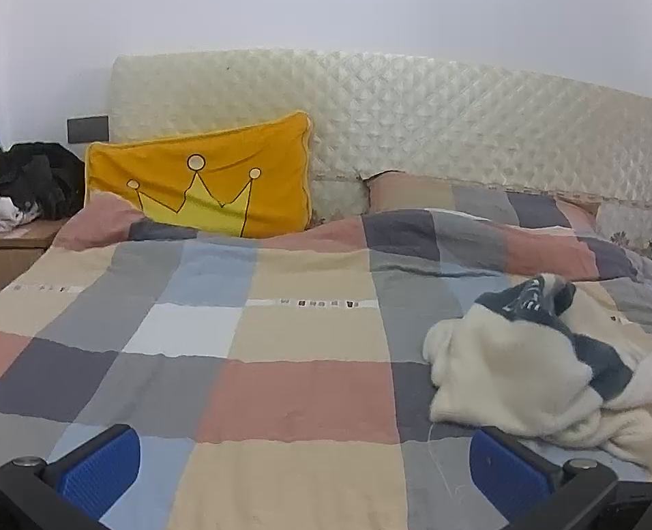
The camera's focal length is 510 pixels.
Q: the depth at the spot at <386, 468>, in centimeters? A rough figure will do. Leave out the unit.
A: 54
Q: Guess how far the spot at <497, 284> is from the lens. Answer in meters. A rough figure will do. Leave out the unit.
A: 1.11
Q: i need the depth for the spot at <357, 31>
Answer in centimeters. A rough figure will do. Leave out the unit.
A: 147
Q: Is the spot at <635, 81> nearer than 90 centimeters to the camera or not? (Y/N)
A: N.
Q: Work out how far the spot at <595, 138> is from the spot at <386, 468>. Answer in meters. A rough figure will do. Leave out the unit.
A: 1.33
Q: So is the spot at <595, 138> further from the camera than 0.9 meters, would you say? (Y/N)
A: Y.
